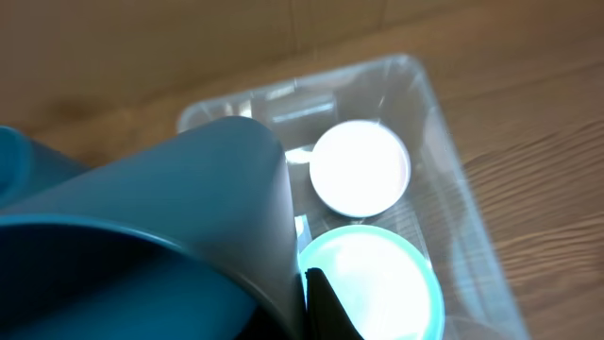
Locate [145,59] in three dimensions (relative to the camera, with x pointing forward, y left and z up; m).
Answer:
(0.424, 0.219, 0.154)

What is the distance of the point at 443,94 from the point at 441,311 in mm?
306

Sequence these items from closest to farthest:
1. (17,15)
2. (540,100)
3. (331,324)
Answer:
(331,324), (17,15), (540,100)

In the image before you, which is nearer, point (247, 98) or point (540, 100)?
point (247, 98)

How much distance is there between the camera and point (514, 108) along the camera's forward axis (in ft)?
1.481

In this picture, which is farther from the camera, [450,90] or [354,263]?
[450,90]

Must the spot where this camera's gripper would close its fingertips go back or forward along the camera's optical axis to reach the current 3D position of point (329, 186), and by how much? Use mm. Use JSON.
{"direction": "forward", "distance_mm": 280}

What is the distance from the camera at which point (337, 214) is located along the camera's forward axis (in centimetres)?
42.7

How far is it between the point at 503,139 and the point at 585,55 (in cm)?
19.6

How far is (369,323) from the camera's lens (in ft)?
1.228

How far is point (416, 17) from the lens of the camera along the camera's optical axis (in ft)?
1.673

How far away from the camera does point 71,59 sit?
38.8cm

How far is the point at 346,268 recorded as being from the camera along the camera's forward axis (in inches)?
15.48

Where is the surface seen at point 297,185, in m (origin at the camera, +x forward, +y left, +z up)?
(0.445, 0.008, -0.021)

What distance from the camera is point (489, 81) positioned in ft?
1.532

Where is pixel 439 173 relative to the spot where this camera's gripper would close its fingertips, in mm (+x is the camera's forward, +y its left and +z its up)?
(237, -149, 31)

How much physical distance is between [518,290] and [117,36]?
594 millimetres

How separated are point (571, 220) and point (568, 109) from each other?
0.166 metres

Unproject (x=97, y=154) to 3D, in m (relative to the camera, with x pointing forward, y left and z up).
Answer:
(0.488, 0.330, 0.026)

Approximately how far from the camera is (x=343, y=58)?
0.499m

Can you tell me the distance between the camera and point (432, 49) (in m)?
0.490

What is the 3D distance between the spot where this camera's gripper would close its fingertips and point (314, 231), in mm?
333

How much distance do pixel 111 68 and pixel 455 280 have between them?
527 mm

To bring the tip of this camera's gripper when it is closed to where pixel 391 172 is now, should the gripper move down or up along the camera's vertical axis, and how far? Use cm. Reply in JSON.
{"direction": "up", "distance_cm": 3.2}

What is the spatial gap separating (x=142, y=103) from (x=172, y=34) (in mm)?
162

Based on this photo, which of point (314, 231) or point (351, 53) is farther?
point (351, 53)

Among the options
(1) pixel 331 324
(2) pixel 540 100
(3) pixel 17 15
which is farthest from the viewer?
(2) pixel 540 100
